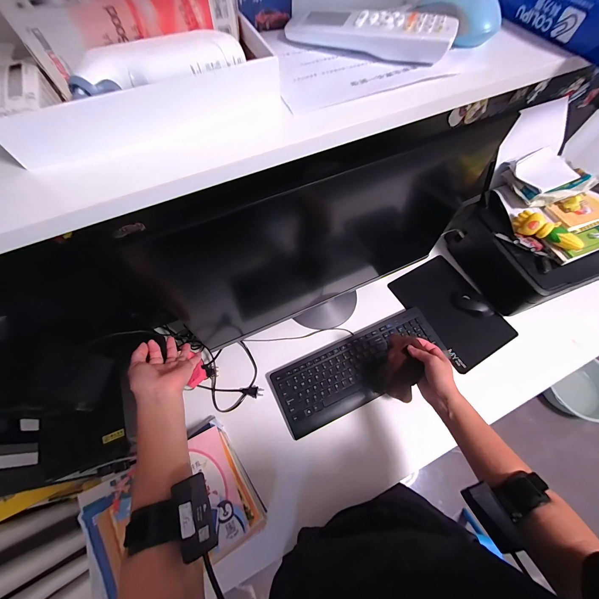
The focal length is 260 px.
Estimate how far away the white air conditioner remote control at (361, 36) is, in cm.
25.4
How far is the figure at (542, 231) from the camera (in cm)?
59.7
